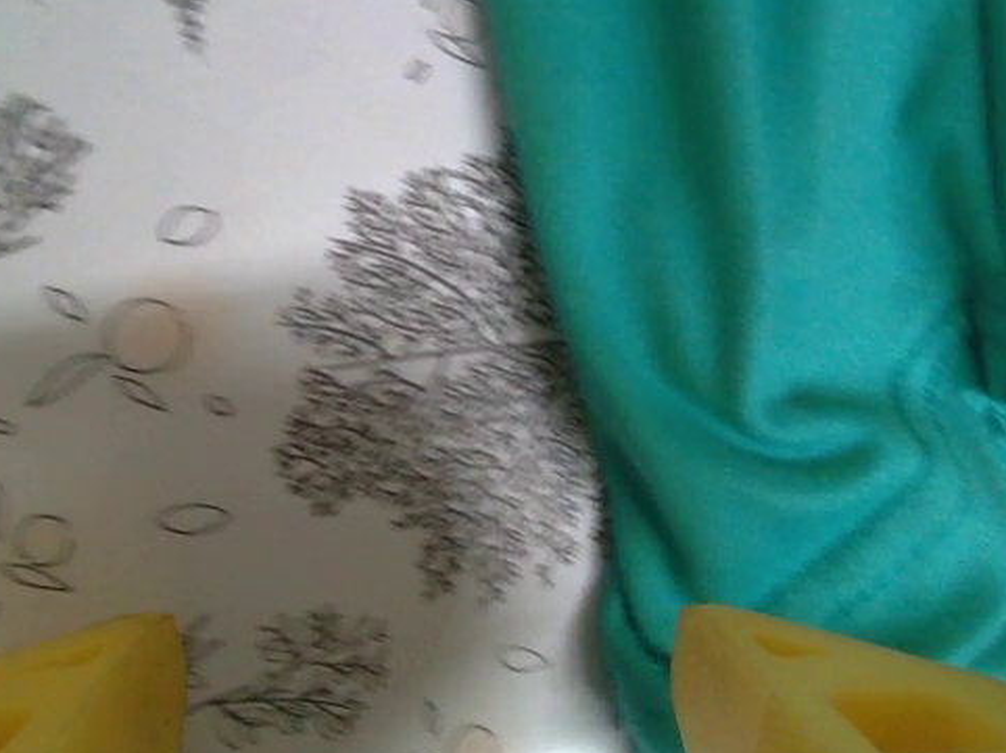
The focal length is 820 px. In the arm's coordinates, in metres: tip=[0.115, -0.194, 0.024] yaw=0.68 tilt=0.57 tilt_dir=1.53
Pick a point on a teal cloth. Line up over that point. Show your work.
Teal cloth: pixel (785, 59)
Spot straight below the gripper: (385, 605)
Error right in the image ≈ 0.052 m
Error up in the image ≈ 0.071 m
Image right, in the arm's axes = (cos(yaw), sin(yaw)) = (cos(0.68), sin(0.68)) = (0.778, 0.629)
Image up, in the arm's axes = (-sin(yaw), cos(yaw)) = (-0.629, 0.778)
Move = error right × image right + error up × image up = 0.052 × (0.778, 0.629) + 0.071 × (-0.629, 0.778) = (-0.004, 0.088) m
Target = tip + move = (0.115, -0.194) + (-0.004, 0.088) = (0.111, -0.106) m
Distance to move = √((-0.004)² + 0.088²) = 0.088 m
Lined up to begin with (within 0.02 m)? 0.088 ≥ 0.02, so no
